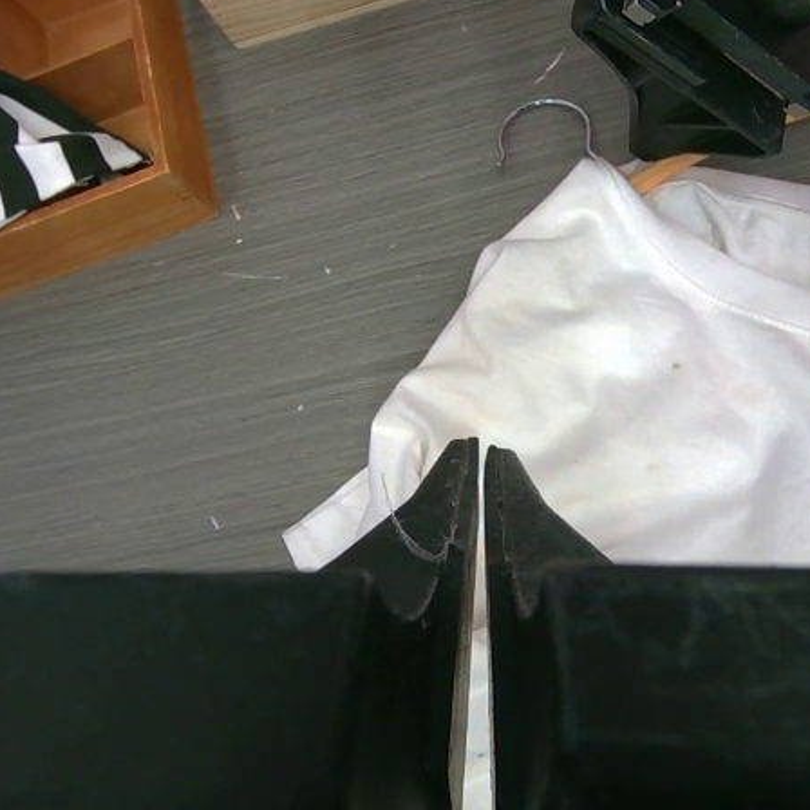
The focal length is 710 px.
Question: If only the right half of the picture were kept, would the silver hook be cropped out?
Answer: no

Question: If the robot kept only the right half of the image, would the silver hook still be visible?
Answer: yes

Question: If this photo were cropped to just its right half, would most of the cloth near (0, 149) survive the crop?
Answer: no

